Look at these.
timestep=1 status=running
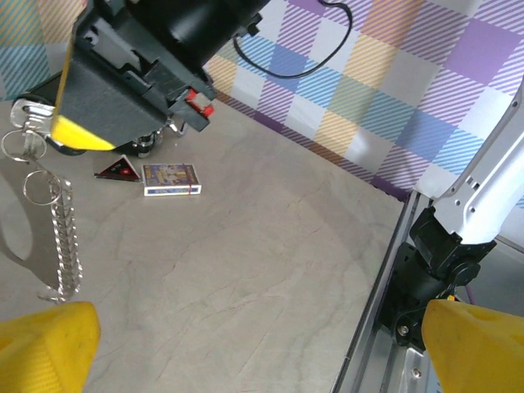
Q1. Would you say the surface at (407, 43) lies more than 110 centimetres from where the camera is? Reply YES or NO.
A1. NO.

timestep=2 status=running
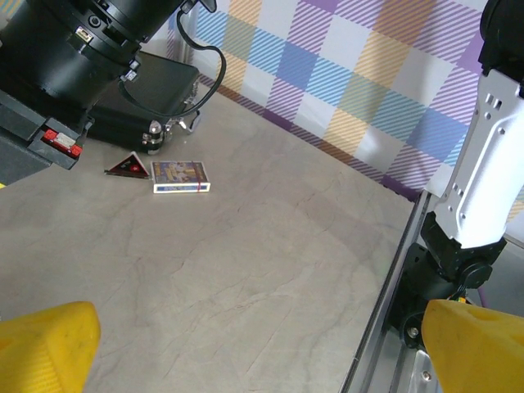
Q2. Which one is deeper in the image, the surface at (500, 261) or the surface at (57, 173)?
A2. The surface at (500, 261).

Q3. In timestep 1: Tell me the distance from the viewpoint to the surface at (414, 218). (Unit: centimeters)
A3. 65.2 centimetres.

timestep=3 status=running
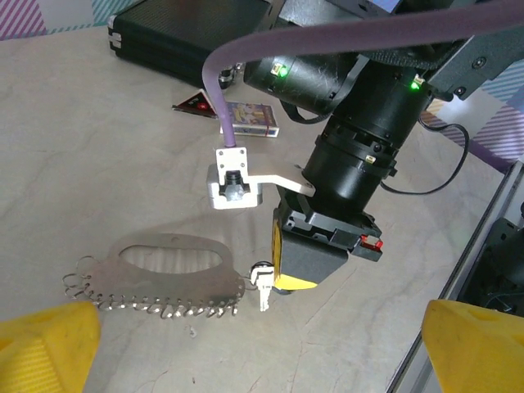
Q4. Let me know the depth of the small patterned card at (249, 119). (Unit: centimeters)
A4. 48.2 centimetres.

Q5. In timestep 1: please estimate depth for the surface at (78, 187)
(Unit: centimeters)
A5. 47.2 centimetres.

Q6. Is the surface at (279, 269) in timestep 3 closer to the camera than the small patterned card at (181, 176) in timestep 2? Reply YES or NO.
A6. YES.

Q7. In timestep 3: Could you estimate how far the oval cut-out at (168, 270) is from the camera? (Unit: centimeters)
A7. 32.7 centimetres.

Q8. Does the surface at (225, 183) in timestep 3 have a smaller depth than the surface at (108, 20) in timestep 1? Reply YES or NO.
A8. NO.

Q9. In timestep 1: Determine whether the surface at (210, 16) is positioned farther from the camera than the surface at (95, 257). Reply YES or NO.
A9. NO.

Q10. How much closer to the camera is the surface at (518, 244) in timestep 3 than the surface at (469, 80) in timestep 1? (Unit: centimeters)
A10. 21.0 centimetres.

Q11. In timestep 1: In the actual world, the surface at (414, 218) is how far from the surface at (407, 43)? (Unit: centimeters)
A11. 34.9 centimetres.

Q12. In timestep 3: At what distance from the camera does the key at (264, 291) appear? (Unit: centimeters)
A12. 29.1 centimetres.

